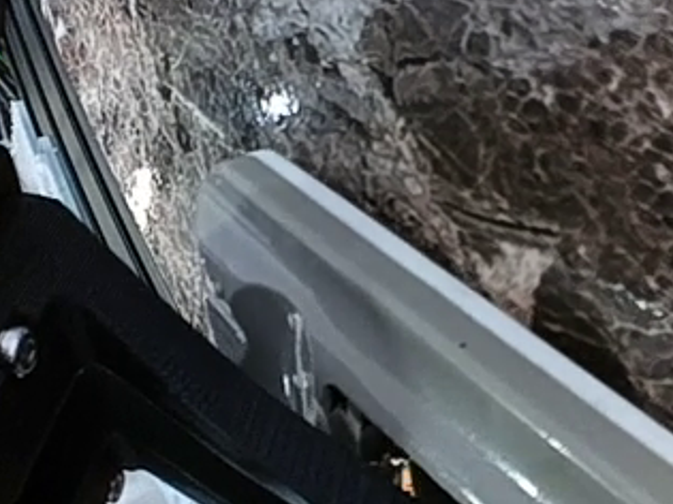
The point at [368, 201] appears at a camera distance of twelve centimetres.
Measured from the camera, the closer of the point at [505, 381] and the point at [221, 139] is the point at [505, 381].
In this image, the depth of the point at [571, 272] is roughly nine centimetres.
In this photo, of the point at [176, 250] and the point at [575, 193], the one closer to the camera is the point at [575, 193].
